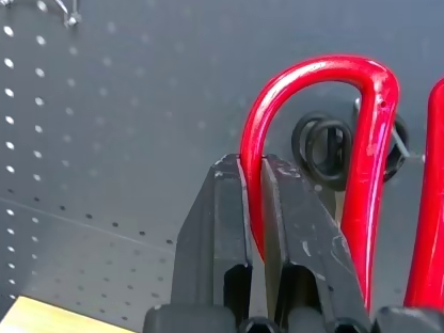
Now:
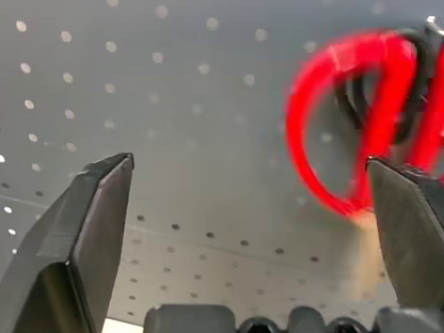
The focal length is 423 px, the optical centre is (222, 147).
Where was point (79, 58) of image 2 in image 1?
[110, 108]
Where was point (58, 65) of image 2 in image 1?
[94, 112]
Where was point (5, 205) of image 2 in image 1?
[33, 216]
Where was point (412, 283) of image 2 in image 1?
on the gripper
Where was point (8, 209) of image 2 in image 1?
[35, 219]
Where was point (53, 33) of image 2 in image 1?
[94, 89]
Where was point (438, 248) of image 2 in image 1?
on the gripper
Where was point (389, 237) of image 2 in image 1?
on the gripper
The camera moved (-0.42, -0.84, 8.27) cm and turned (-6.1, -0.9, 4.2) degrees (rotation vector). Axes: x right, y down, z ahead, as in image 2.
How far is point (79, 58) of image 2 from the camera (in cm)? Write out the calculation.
Same point in image 1: (110, 108)
Lens distortion: small
Without the rotation = (110, 108) rotated by (6.1, 0.9, -4.2) degrees = (111, 70)
Parallax in x = 111 - 79 = 32 px
Pixels from centre = 111 - 222 = -111 px
Depth = (focal length × move right - pixels from centre × move ahead) / parallax = (423 × (-0.42) - (-111) × 8.27) / 32 = (-177.66 - (-917.97)) / 32 = 740.31 / 32 = 23.1 cm
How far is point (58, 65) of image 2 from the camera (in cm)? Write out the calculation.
Same point in image 1: (94, 112)
Lens distortion: small
Without the rotation = (94, 112) rotated by (6.1, 0.9, -4.2) degrees = (96, 76)
Parallax in x = 96 - 58 = 38 px
Pixels from centre = 96 - 222 = -126 px
Depth = (focal length × move right - pixels from centre × move ahead) / parallax = (423 × (-0.42) - (-126) × 8.27) / 38 = (-177.66 - (-1042.02)) / 38 = 864.36 / 38 = 22.7 cm
